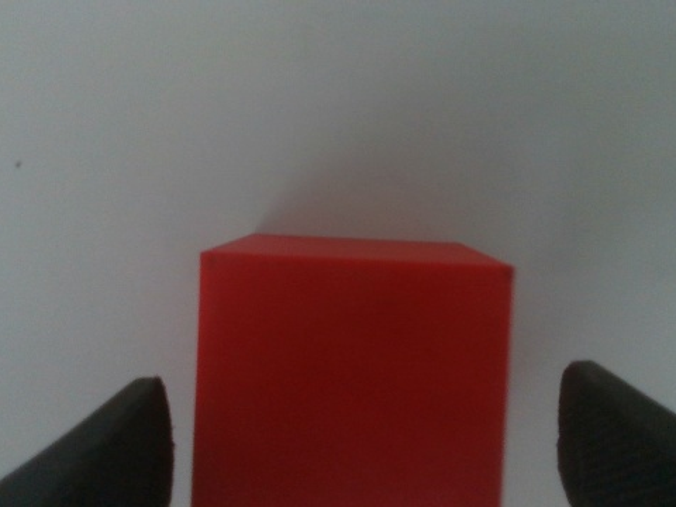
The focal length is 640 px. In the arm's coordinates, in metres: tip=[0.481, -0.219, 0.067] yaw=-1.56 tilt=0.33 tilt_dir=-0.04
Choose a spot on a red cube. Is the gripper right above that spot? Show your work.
Red cube: at (352, 373)
Going straight down, the gripper lands at: (379, 409)
Offset right in the image ≈ -0.005 m
Offset up in the image ≈ 0.010 m
Image right, in the arm's axes = (cos(yaw), sin(yaw)) = (cos(-1.56), sin(-1.56)) = (0.011, -1.000)
Image up, in the arm's axes = (-sin(yaw), cos(yaw)) = (1.000, 0.011)
Move = offset right · image right + offset up · image up = -0.005 · (0.011, -1.000) + 0.010 · (1.000, 0.011) = (0.010, 0.005) m
New position = tip + move = (0.481, -0.219) + (0.010, 0.005) = (0.491, -0.214) m
Distance to move = √(0.010² + 0.005²) = 0.011 m
Lined up (within 0.02 m)? 0.011 < 0.02, so yes
